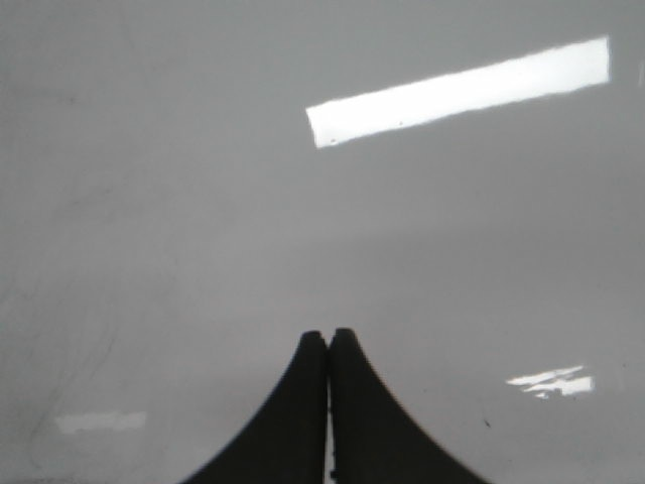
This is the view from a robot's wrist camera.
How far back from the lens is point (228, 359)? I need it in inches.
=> 9.2in
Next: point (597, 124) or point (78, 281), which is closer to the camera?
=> point (597, 124)
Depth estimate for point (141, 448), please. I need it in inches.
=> 9.3in
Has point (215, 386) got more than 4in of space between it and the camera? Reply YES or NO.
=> YES
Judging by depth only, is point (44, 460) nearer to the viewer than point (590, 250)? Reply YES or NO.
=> NO
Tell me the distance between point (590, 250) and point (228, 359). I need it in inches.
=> 6.6in
